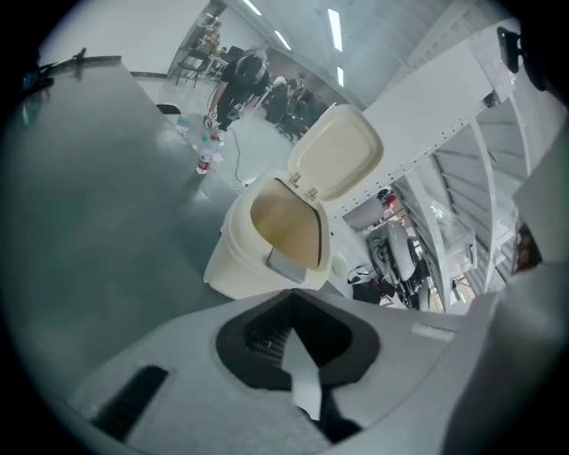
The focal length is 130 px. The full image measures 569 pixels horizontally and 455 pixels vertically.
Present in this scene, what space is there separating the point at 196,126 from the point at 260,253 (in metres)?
1.92

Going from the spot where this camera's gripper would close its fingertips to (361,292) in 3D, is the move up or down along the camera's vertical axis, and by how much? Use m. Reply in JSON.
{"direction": "down", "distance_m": 0.425}

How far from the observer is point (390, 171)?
0.44 m

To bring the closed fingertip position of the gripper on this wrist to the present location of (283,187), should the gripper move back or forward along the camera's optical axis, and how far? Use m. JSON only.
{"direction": "forward", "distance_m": 0.246}

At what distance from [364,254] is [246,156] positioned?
1.64m

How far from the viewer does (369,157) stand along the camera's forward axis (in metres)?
0.29

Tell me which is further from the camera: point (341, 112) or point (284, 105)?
point (284, 105)

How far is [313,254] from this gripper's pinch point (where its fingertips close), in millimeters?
209

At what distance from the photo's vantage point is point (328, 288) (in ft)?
2.74

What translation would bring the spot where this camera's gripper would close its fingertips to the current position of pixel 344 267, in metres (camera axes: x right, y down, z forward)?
(0.358, 0.214, 0.690)

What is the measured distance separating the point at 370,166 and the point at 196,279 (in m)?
0.62

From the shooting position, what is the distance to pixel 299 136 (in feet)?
12.55

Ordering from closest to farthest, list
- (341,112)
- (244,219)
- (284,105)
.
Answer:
1. (244,219)
2. (341,112)
3. (284,105)

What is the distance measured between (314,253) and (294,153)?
260mm

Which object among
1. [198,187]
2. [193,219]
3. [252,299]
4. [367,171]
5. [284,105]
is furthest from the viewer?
[284,105]

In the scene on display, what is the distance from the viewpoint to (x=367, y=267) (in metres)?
0.74

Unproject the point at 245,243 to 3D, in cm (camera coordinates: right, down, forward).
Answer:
(-5.8, 2.4, 18.4)

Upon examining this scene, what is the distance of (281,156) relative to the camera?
2.21m

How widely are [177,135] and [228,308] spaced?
41.59 inches

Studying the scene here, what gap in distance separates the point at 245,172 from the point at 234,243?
1.39 meters

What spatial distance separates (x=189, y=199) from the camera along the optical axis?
50.2 cm

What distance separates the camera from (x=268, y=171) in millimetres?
296

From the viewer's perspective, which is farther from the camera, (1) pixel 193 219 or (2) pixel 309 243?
(1) pixel 193 219

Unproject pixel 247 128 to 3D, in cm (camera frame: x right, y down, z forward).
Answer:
(-70.6, -175.3, 204.5)

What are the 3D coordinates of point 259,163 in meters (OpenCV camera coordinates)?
(-0.363, -0.811, 1.637)

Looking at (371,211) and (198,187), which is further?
(371,211)

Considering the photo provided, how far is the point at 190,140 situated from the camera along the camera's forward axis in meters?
1.05
